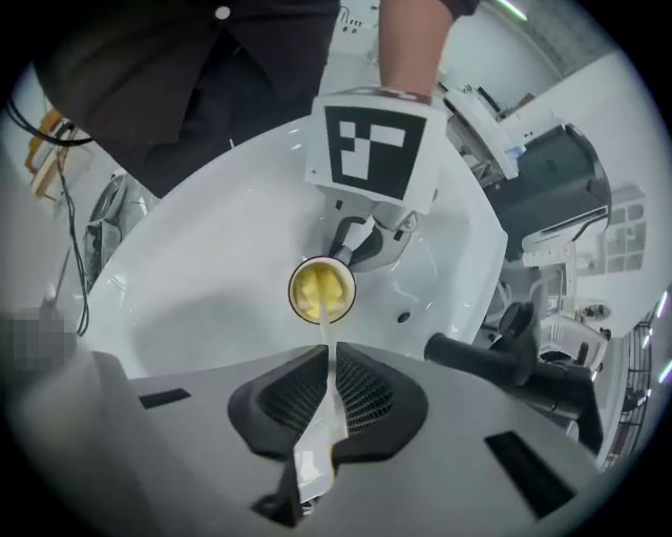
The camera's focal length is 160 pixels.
How far from the camera would you say the spot at (389, 328) is?
18.8 centimetres
Please report the distance between the lens and the spot at (405, 303).
20.4 centimetres
depth from camera for the spot at (381, 285)
26.6 centimetres
Which has the larger distance to the camera, the spot at (267, 331) or the spot at (429, 348)?
the spot at (267, 331)
The spot at (429, 348) and the spot at (267, 331): distance?
21.2 centimetres
For this image, determine the depth of the spot at (406, 335).
16.7 centimetres
